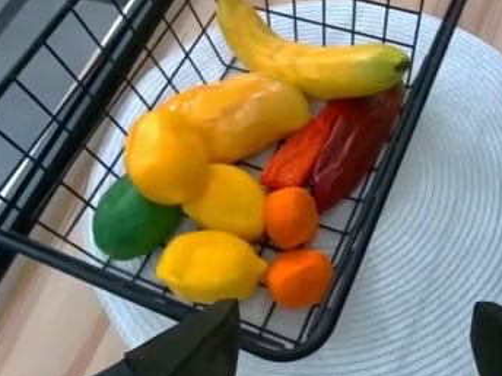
Looking down the gripper's axis, the fingertips are behind the red chilli at (342, 136) by 9.8 inches.
The gripper's remaining advance to be level with the yellow banana at (307, 56) is 10.6 inches.
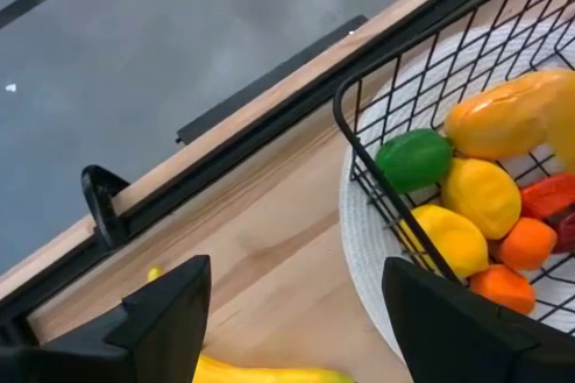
Looking down the gripper's axis, the fingertips are behind the red chilli at (555, 194) by 7.4 inches.
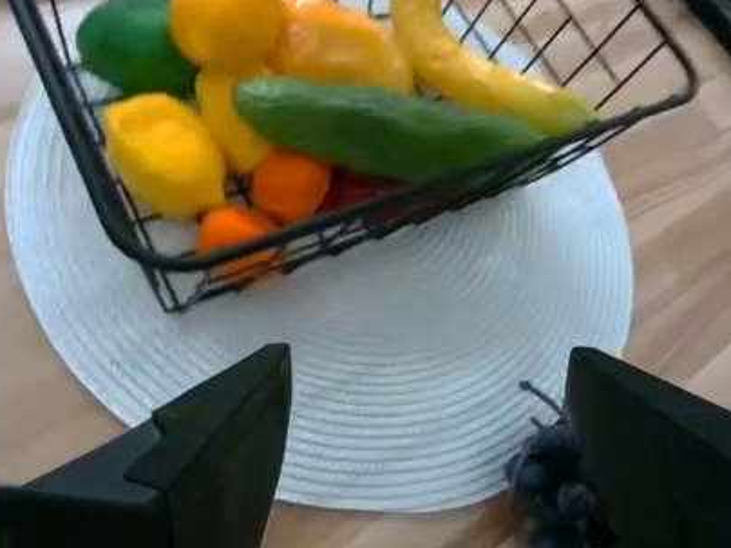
Looking down the gripper's axis, the fingertips are behind the cucumber at (393, 123) by 7.6 inches.
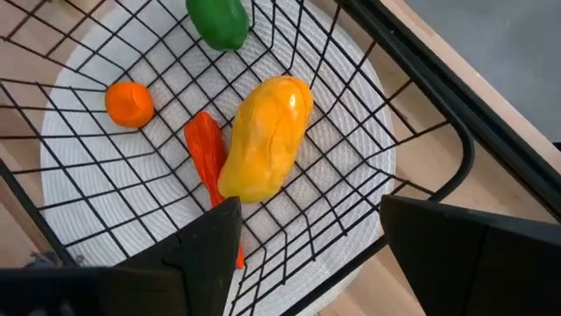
Looking down the gripper's axis, the fingertips are behind the mango at (262, 139) by 4.8 inches.
